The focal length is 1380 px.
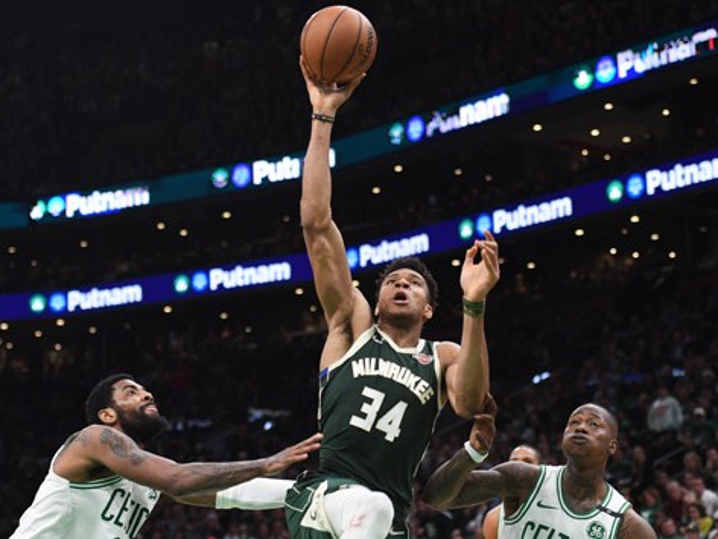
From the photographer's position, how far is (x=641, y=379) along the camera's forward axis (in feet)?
69.6

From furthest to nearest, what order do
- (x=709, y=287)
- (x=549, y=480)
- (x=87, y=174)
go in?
(x=87, y=174) > (x=709, y=287) > (x=549, y=480)

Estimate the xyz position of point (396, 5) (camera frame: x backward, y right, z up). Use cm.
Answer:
(-3851, 104, 738)

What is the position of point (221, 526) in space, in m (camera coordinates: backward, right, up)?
(-23.21, -2.32, -4.33)

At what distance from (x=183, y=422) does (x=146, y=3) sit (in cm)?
1891

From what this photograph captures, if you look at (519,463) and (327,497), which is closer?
(327,497)

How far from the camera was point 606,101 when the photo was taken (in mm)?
28014

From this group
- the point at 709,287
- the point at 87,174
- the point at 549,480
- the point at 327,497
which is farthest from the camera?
the point at 87,174

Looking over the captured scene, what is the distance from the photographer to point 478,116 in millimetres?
29899

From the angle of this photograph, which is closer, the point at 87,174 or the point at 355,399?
the point at 355,399

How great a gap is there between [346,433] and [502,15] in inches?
1132

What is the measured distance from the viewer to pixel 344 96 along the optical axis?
6.58 metres

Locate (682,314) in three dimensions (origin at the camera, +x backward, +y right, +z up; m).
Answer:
(-23.91, 5.61, -0.78)

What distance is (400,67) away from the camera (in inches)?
1481

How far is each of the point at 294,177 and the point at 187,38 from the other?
1196 centimetres

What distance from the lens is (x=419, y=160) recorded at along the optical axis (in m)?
33.5

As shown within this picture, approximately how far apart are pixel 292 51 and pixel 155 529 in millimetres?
18594

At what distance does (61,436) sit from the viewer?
112ft

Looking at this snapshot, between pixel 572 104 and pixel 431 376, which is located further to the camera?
pixel 572 104

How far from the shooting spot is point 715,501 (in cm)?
1450

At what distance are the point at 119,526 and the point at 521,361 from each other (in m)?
21.2

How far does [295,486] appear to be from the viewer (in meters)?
6.15

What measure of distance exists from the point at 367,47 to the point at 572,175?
2183 centimetres
